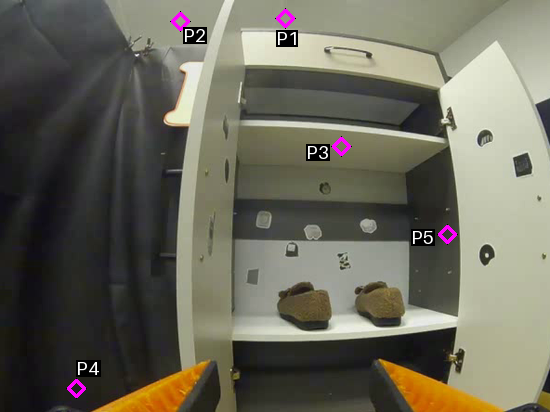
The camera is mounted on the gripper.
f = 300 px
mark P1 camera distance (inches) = 64
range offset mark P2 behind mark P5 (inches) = 20
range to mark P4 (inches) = 19
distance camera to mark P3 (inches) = 27
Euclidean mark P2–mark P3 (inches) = 44
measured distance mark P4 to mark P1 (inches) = 92
